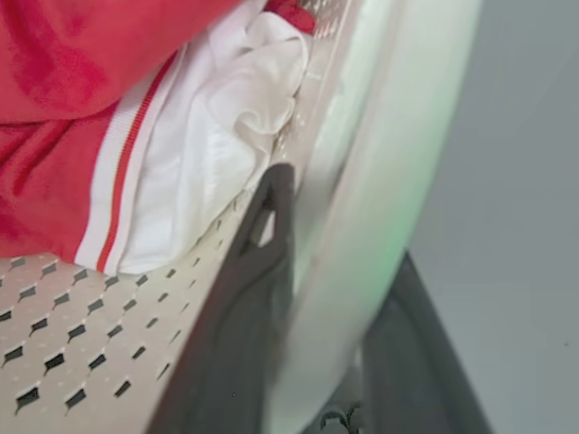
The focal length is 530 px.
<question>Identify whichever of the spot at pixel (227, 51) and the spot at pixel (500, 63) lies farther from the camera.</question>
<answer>The spot at pixel (500, 63) is further.</answer>
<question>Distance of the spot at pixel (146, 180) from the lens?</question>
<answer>Maybe 18.3 cm.</answer>
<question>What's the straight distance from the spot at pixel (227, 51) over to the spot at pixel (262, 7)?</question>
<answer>They're about 1.9 cm apart.</answer>
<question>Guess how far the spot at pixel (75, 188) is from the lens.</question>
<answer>Approximately 18.5 cm.</answer>
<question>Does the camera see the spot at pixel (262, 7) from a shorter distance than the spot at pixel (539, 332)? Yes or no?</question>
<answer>Yes</answer>
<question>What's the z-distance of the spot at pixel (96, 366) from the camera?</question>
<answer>It's 17.4 cm away.</answer>
